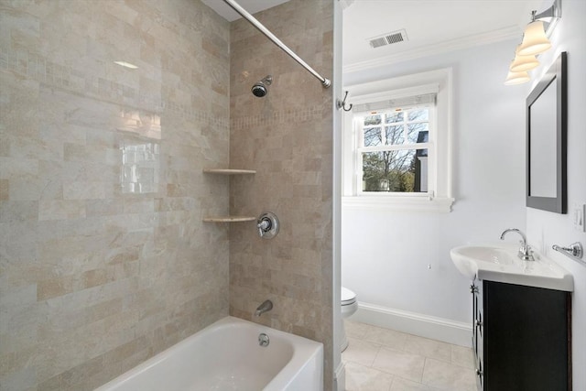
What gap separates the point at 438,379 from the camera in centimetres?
196

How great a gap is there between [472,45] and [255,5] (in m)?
1.79

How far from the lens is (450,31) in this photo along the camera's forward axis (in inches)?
88.7

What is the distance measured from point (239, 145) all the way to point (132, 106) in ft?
2.36

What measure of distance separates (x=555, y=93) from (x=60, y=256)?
2.53 metres

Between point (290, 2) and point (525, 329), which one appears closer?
point (525, 329)

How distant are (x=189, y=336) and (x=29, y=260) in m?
0.96

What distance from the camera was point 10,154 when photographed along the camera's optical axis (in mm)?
1013

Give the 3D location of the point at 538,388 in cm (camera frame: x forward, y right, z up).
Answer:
(142, 124, -97)

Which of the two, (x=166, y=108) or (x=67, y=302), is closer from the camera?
(x=67, y=302)

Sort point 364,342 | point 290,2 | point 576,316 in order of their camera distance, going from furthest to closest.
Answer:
point 364,342 → point 290,2 → point 576,316

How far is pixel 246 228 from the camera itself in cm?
196

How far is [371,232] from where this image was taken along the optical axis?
2762 mm

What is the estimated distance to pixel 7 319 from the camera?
101cm

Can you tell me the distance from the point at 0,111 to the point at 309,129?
4.42ft

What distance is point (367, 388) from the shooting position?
188cm

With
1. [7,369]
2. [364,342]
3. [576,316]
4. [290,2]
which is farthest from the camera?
[364,342]

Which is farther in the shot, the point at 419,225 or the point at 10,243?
the point at 419,225

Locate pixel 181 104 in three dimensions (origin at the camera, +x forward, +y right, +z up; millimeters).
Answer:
(1663, -655, 534)

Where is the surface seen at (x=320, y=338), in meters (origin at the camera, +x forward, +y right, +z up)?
(1.68, 0.17, -0.85)

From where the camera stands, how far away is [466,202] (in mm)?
2359

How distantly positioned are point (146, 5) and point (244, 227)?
1.37m

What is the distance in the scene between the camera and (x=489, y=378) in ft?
4.94
